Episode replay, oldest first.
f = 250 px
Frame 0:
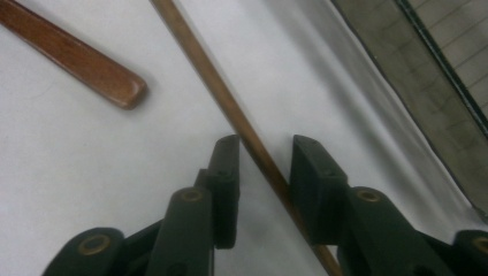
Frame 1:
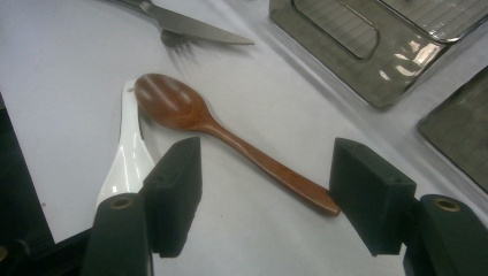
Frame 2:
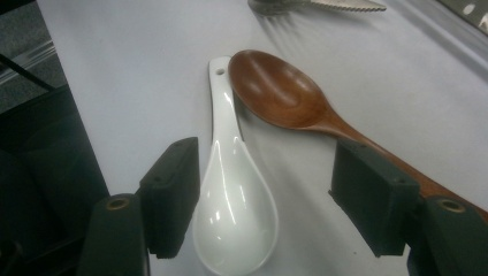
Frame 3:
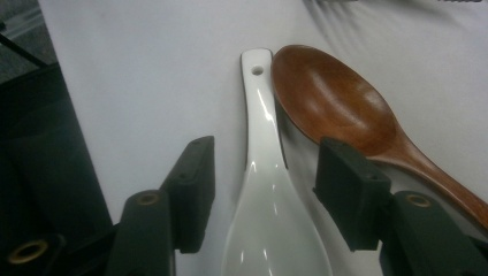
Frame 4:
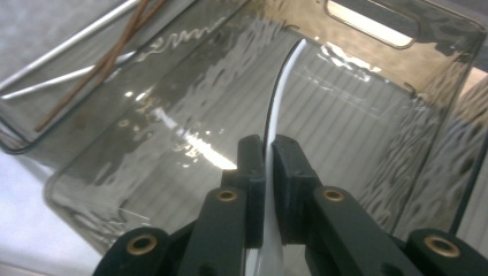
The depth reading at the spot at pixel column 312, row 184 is 7.5 centimetres.
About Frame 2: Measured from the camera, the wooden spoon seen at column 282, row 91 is 14.5 centimetres away.
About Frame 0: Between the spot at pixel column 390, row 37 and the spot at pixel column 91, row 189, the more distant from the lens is the spot at pixel column 91, row 189.
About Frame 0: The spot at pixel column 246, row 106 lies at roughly 11.2 centimetres from the camera.
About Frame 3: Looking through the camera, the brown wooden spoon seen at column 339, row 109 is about 11.0 centimetres away.
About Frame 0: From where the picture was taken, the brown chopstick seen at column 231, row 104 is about 11.1 centimetres away.
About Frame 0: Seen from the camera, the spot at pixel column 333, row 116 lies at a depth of 11.2 centimetres.
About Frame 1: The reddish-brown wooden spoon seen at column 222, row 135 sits 18.9 centimetres from the camera.
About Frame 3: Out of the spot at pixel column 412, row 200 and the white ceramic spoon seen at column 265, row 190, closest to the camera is the spot at pixel column 412, row 200.
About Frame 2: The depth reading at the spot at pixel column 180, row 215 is 7.4 centimetres.
